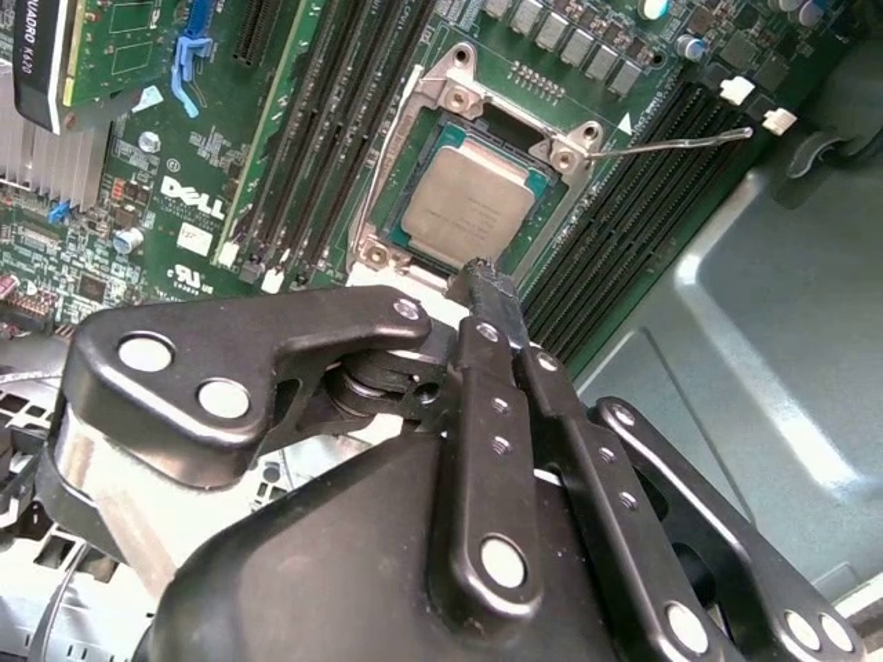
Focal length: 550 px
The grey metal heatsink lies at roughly 20.6 cm from the camera.
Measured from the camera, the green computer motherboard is 21.2 cm away.
